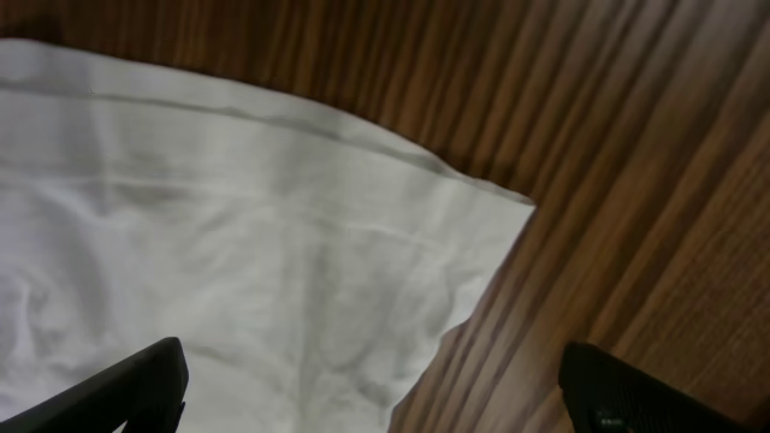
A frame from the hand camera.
<question>Lateral shift needed to align the end effector with the white cloth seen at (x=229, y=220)? Measure in inches. Format: JSON Use signs: + is right.</question>
<answer>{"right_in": -2.1}</answer>
<question>Along the approach direction, how far must the gripper still advance to reach the white cloth? Measure in inches. Format: JSON</question>
<answer>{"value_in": 2.0}</answer>
<question>Which direction, up or down in its own view, must the hand go to point right at the white cloth? Format: JSON</question>
<answer>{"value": "up"}</answer>
